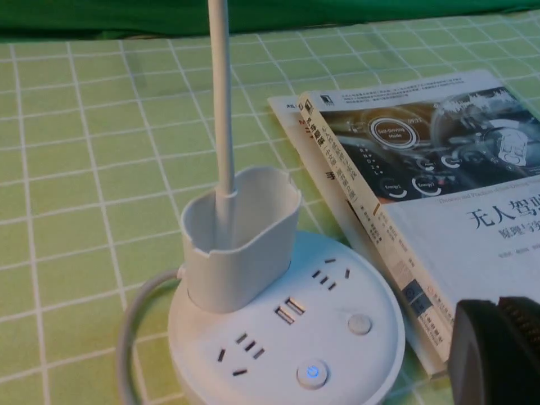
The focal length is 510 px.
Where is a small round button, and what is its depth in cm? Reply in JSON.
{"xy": [311, 373], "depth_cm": 26.5}
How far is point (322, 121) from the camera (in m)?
0.409
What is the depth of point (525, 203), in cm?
36.9
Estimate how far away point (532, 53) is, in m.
0.626
